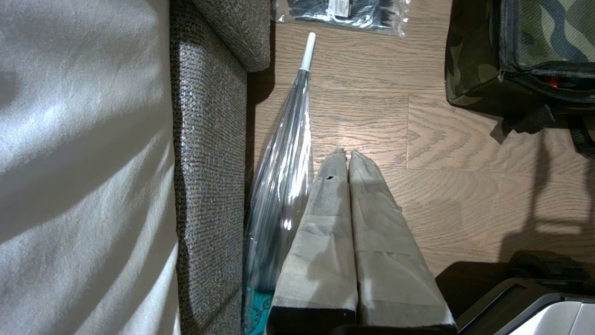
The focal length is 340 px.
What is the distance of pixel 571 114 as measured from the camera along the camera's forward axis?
559 mm

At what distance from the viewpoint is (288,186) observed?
552 mm

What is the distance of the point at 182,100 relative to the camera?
293 millimetres

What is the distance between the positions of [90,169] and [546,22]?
0.513m

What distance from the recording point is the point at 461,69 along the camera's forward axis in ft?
1.794

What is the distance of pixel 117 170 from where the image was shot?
20.0 centimetres

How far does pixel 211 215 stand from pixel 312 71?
0.367 metres

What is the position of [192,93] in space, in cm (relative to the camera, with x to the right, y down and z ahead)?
(-9.1, -6.3, 29.9)

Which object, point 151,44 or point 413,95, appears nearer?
point 151,44

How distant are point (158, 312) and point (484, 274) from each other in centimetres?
54.4

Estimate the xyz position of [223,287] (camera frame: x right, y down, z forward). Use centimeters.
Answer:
(-8.5, 13.6, 38.4)

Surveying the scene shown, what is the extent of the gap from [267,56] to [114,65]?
302 millimetres

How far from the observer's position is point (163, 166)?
0.256 m

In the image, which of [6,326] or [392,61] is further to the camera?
[392,61]

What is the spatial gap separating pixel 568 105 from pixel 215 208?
50.0 centimetres

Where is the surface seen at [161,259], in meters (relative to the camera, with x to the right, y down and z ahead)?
(-0.099, 0.067, 0.248)

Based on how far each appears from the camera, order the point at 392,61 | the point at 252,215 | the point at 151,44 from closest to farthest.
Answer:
the point at 151,44 → the point at 252,215 → the point at 392,61

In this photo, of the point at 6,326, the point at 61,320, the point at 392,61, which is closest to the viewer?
the point at 6,326

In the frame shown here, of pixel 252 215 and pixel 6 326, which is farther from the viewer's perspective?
pixel 252 215

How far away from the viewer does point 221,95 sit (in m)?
0.368

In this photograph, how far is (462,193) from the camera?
582 millimetres

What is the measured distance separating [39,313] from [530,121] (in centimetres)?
62.7

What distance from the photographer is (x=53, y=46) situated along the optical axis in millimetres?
155
